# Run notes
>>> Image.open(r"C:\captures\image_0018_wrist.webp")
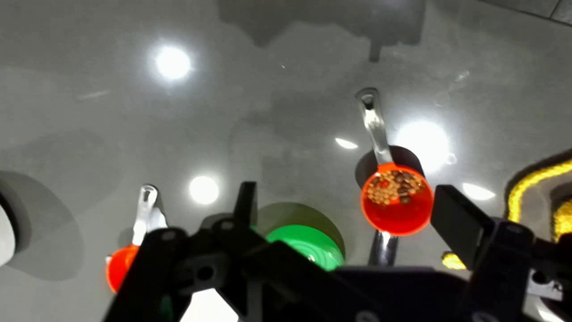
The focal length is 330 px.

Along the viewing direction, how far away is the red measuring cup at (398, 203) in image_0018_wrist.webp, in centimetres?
It's about 32.4 cm away.
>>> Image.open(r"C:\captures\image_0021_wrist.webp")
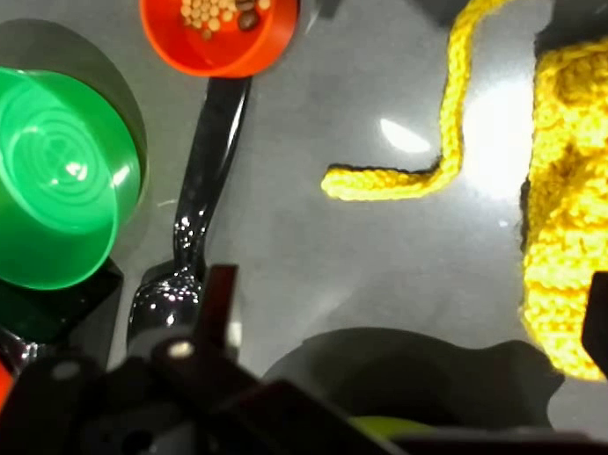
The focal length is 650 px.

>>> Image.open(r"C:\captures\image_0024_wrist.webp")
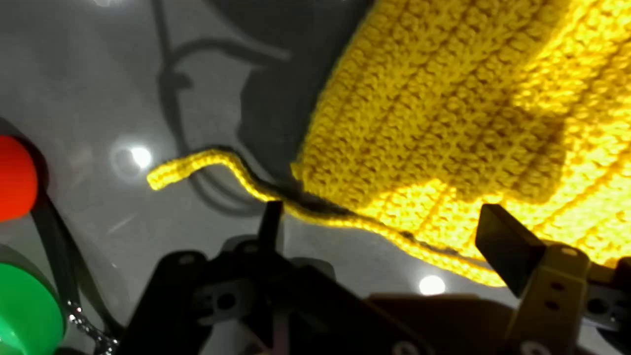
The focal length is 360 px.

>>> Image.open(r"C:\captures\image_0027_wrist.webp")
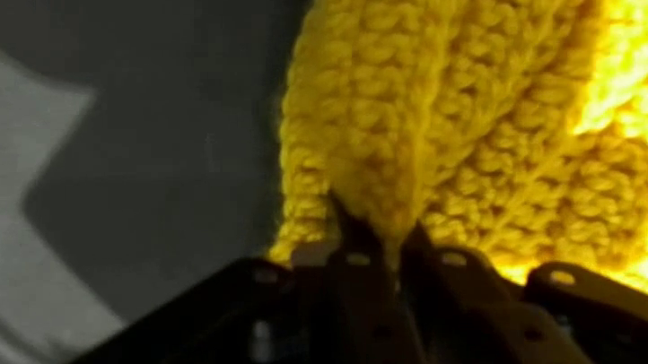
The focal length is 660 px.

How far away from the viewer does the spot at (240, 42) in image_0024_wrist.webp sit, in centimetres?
Around 21.4 cm.
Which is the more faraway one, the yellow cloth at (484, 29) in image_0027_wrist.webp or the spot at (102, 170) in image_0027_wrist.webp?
My answer is the spot at (102, 170) in image_0027_wrist.webp.
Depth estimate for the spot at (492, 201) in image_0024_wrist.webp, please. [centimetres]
The camera is 18.2 cm from the spot at (492, 201) in image_0024_wrist.webp.
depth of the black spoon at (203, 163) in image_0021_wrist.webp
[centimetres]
Its depth is about 33.2 cm.
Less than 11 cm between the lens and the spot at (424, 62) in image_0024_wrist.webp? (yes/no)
no
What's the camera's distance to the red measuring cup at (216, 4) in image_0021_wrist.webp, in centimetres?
The depth is 29.7 cm.
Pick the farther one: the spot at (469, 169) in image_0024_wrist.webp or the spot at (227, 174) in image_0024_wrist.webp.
I'd go with the spot at (227, 174) in image_0024_wrist.webp.
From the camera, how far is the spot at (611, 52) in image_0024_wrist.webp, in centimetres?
Around 15.7 cm.
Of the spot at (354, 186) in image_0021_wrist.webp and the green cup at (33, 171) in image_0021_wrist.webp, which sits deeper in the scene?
The green cup at (33, 171) in image_0021_wrist.webp, it's more distant.
